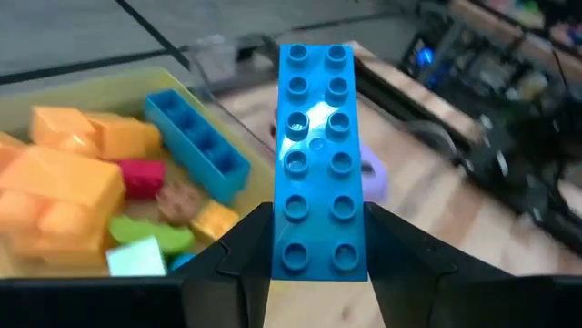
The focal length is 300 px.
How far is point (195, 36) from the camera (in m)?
2.159
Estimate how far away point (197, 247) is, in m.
0.259
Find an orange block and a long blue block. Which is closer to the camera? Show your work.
Orange block: at (216, 219), depth ≈ 26.9 cm
Long blue block: at (318, 237), depth ≈ 10.0 cm
Comparison: 10.0 < 26.9
Closer: long blue block
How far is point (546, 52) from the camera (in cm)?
125.2
